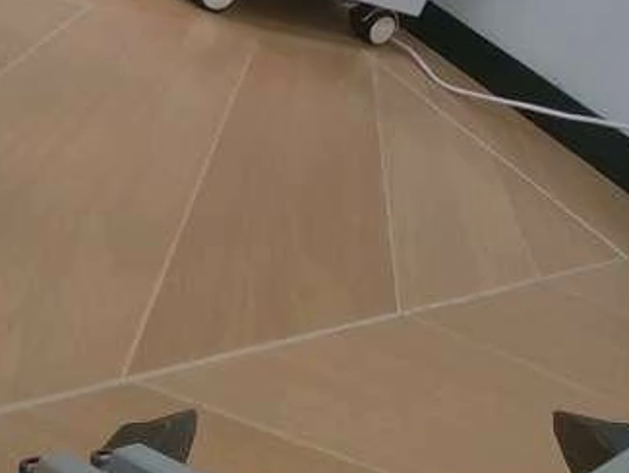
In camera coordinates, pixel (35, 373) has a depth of 30.0 cm.
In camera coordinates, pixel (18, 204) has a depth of 38.7 cm.
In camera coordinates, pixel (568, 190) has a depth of 87.0 cm.
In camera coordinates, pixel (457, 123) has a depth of 89.2 cm.
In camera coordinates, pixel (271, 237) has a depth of 47.7 cm.
